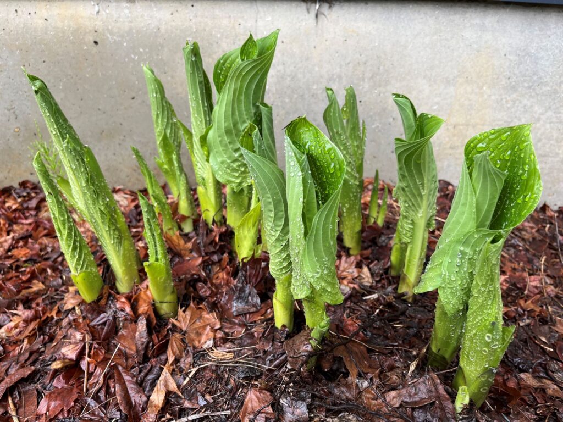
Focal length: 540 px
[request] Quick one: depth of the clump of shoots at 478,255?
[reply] It's 37.9 centimetres away.
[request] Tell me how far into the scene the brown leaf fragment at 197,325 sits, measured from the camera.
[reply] I'd estimate 50.9 centimetres.
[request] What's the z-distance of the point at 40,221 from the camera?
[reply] Roughly 68.4 centimetres.
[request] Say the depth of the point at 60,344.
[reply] Its depth is about 50.9 centimetres.
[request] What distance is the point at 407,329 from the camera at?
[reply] 50.1 centimetres from the camera.
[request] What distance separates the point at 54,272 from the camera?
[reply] Approximately 60.1 centimetres.
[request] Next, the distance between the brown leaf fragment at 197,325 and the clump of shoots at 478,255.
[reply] Roughly 26.3 centimetres.
